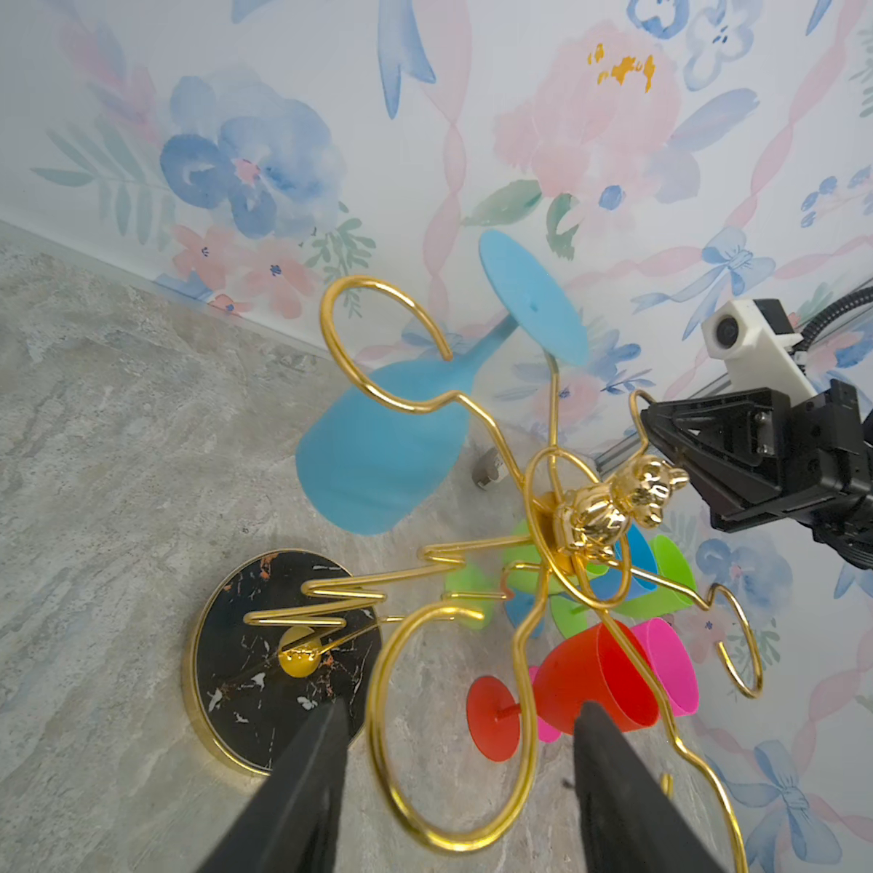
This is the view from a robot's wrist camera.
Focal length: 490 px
**If I add a logo on one half, which half keeps it off the red cup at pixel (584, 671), left or right?**
left

**Suppose you trimmed away the left half of the picture. Would most of the red cup remain?**
yes

